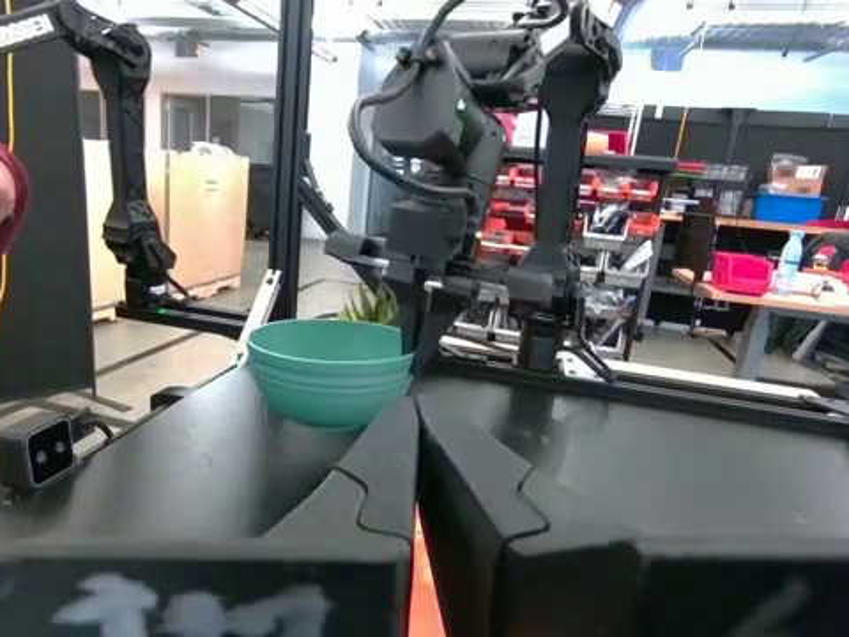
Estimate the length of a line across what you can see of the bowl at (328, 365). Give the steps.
True size ≈ 12.1 cm
Edge pixels: (253, 375), (409, 375)
Size in the image = 409 - 253 = 156 px
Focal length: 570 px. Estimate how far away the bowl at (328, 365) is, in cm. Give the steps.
Distance from the camera = focal length * true size / size in the image = 570 * 12.1 / 156 = 44.2 cm
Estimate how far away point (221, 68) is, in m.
4.875
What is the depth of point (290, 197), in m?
0.780
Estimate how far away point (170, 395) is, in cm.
62.7
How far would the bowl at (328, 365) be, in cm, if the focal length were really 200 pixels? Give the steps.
Distance from the camera = focal length * true size / size in the image = 200 * 12.1 / 156 = 15.5 cm
